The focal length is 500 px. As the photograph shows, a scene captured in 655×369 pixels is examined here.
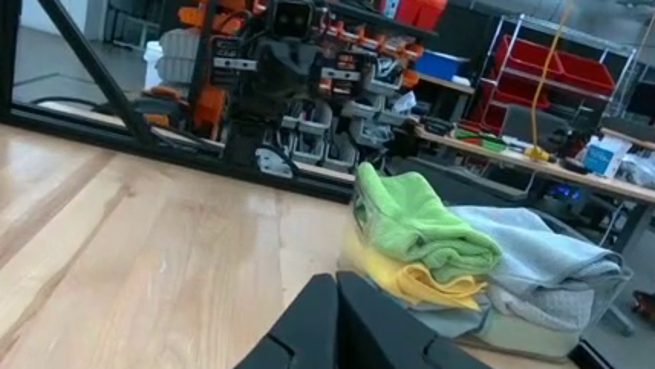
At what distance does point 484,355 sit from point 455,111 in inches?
151.93

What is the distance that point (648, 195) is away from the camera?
8.474ft

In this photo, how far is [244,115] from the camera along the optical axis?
0.728 m

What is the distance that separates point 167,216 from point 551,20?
5.246 meters

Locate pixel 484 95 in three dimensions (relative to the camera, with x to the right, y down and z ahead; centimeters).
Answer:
(143.4, -81.4, 475.8)

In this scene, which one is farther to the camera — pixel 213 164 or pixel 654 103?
pixel 654 103

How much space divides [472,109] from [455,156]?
237.9 centimetres

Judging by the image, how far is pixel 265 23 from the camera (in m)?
0.639

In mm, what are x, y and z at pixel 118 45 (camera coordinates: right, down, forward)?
(-2201, -1464, 5093)

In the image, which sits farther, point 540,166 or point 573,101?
point 573,101

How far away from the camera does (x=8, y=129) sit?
2.175 ft

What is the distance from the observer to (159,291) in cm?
40.6

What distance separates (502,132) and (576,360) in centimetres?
266.5

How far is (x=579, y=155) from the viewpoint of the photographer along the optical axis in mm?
2973

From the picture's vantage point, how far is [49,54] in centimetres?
447.3

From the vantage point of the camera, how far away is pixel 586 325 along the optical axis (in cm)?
48.2

